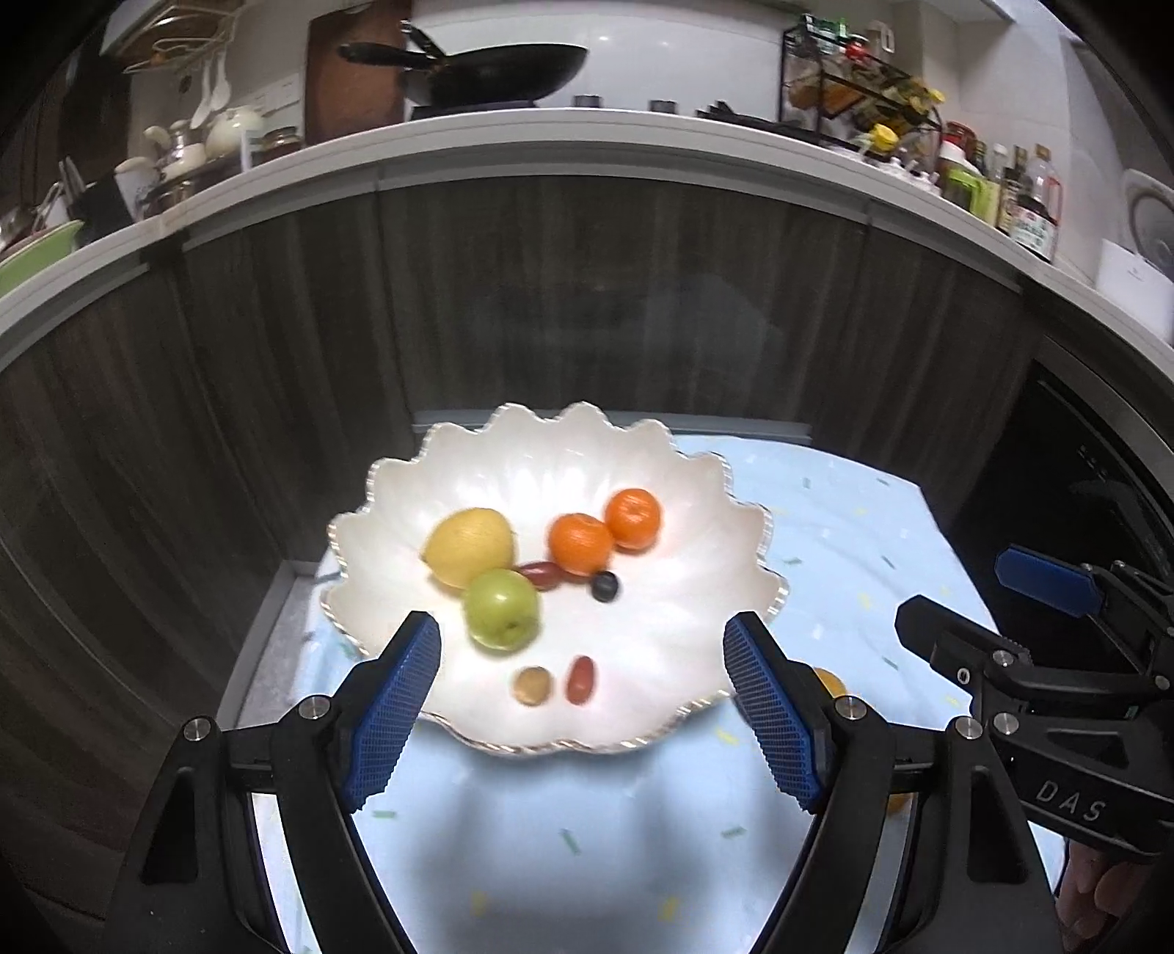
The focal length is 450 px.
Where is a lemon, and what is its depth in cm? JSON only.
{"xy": [470, 541], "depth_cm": 27.5}
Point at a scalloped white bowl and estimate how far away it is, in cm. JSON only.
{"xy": [654, 643], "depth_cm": 27.7}
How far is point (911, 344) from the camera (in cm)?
49.5
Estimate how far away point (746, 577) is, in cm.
27.3
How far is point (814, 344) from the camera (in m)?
0.515
